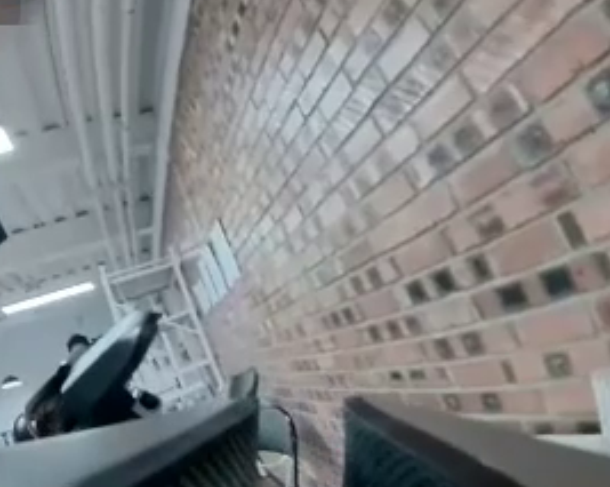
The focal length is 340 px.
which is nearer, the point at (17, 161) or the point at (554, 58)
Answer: the point at (554, 58)
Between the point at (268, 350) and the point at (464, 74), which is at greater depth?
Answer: the point at (268, 350)
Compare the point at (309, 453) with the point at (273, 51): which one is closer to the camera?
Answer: the point at (273, 51)
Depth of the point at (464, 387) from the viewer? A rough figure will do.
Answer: approx. 23 inches
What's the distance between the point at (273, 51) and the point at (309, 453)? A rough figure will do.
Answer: approx. 62 inches
